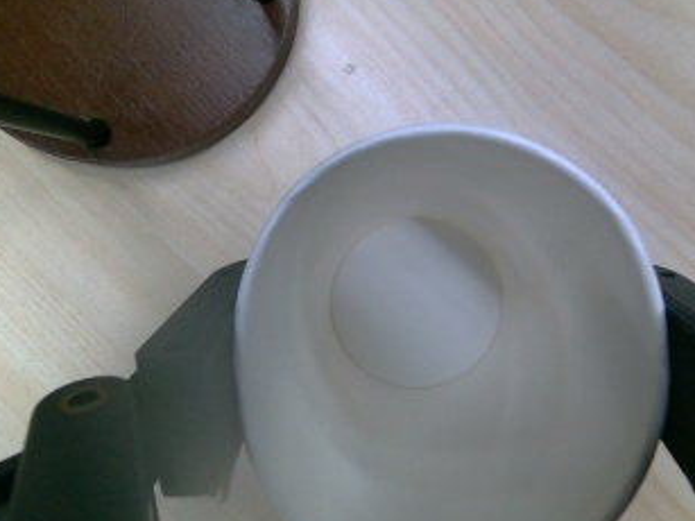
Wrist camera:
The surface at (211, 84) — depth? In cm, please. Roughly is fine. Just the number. 15
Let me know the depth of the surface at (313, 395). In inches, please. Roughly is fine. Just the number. 4
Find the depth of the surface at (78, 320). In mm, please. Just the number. 162
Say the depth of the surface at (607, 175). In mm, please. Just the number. 147
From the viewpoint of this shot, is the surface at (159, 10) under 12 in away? Yes
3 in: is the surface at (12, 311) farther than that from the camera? Yes
